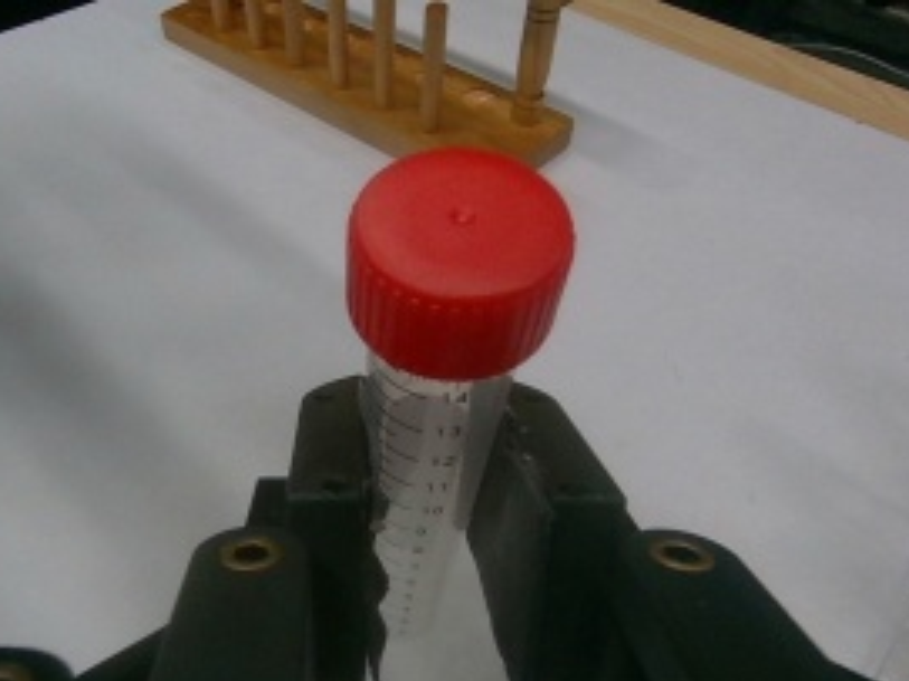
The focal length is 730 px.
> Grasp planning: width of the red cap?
1.8 cm.
